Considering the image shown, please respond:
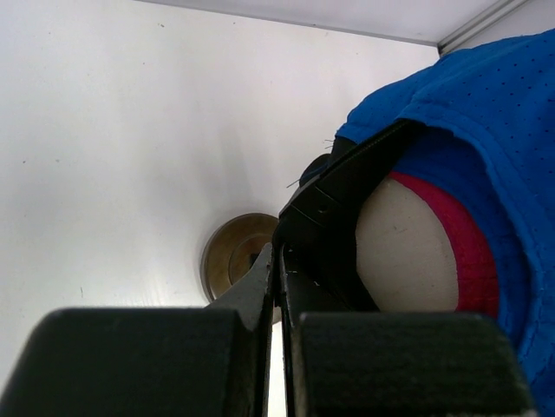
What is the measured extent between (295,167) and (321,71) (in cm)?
19.7

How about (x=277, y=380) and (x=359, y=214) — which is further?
(x=359, y=214)

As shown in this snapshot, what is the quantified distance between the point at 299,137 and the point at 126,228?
0.299m

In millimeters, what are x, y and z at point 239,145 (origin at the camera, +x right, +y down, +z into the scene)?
(-61, -97, 504)

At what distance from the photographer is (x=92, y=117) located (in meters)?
0.416

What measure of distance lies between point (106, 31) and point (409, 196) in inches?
18.93

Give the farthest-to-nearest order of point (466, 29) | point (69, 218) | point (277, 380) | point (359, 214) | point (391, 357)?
point (466, 29) > point (69, 218) > point (359, 214) > point (277, 380) > point (391, 357)

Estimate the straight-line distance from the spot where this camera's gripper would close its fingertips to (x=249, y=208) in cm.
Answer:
34.8

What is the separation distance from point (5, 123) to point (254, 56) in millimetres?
350

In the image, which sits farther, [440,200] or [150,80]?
[150,80]

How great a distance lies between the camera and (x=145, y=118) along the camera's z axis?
446 mm

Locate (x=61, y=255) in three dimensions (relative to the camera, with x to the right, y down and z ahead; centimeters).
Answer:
(-24.6, 5.0, 37.6)

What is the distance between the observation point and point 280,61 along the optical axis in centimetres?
56.7

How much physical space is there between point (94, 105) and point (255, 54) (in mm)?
259

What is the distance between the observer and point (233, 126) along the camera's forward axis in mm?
505

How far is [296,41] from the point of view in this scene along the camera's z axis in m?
0.591

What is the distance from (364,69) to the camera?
66.1cm

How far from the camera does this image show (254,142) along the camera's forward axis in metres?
0.517

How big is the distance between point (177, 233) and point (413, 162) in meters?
0.370

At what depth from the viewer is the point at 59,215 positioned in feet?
1.254

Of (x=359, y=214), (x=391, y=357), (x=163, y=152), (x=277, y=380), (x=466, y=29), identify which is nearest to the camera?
(x=391, y=357)

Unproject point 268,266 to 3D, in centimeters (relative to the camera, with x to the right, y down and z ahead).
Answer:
(-0.4, 1.9, 11.4)

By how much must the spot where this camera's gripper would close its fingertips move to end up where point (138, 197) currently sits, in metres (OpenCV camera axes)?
(-0.177, -0.035, 0.276)

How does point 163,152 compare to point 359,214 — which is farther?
point 163,152

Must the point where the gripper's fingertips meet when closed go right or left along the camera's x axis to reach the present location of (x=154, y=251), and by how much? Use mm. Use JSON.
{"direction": "left", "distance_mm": 156}

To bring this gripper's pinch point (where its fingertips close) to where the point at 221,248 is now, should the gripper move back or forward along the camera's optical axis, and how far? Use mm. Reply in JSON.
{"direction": "forward", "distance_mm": 296}

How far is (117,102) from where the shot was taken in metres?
0.433
